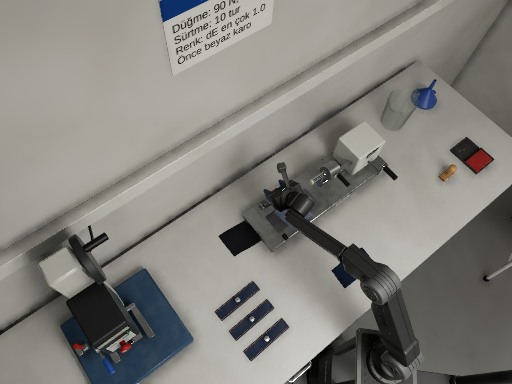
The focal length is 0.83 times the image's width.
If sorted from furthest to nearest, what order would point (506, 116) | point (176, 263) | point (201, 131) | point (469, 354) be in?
point (506, 116) > point (469, 354) > point (176, 263) > point (201, 131)

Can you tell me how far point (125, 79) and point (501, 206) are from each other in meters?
2.512

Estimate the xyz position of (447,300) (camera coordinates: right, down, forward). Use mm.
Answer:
(1060, 600, 2371)

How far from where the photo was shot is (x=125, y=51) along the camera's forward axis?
0.869m

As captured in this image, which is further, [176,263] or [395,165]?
[395,165]

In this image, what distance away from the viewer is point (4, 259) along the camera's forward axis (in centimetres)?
108.9

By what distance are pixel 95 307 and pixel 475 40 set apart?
244.5 cm

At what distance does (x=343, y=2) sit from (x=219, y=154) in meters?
0.613

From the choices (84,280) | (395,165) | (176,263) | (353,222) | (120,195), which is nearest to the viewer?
(84,280)

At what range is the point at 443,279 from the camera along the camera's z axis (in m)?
2.423

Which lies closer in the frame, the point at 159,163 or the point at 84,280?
the point at 84,280

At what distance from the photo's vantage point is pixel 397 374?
1205mm

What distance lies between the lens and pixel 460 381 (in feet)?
4.228

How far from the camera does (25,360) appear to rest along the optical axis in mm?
1362

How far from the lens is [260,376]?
1.372m

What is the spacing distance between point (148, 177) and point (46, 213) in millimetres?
277

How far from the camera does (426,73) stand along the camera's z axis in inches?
77.82

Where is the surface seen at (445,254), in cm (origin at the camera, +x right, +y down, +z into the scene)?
(110.2, 36.3, 249.1)

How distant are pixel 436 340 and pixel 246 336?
4.391 feet

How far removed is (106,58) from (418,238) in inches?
49.66

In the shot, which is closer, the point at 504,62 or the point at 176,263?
the point at 176,263

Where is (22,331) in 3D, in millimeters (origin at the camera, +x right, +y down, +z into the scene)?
(-763, 456, 1400)

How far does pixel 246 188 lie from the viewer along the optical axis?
65.74 inches
